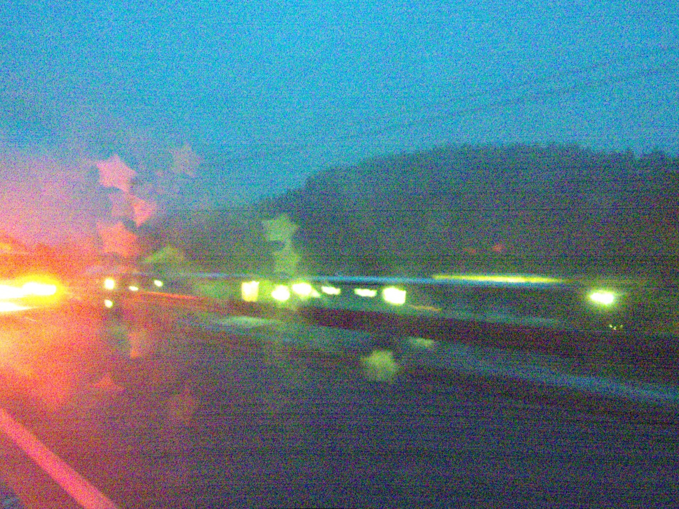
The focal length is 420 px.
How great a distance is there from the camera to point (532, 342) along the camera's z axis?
28.1 m

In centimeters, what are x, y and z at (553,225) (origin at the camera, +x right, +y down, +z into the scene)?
(920, -121, 1896)

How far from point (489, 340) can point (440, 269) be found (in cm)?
1113

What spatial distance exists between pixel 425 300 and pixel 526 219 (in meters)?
14.7

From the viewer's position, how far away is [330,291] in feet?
131

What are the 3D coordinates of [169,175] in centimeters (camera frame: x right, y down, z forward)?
(-126, -56, 304)

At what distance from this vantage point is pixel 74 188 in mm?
3521

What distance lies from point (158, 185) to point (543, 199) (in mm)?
18436

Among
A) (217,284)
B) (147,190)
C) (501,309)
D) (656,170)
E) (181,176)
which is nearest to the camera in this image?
(181,176)

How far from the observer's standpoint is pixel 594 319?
17.5m

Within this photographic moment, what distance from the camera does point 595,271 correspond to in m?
16.9

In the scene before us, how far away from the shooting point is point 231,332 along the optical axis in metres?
26.2

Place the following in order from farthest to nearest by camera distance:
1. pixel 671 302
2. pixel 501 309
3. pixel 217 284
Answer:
pixel 217 284 > pixel 501 309 > pixel 671 302

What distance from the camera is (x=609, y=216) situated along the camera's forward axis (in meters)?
18.2

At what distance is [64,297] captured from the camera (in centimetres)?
896

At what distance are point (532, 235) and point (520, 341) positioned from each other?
11.7m

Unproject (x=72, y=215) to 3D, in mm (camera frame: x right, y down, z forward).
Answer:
(-2186, -310, 3330)

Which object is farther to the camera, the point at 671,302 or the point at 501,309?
the point at 501,309

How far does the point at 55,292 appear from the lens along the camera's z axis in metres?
8.87

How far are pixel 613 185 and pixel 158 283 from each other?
4571cm

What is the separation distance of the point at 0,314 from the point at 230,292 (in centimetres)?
3963

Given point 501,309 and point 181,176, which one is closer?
point 181,176

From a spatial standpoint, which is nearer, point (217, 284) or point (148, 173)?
point (148, 173)
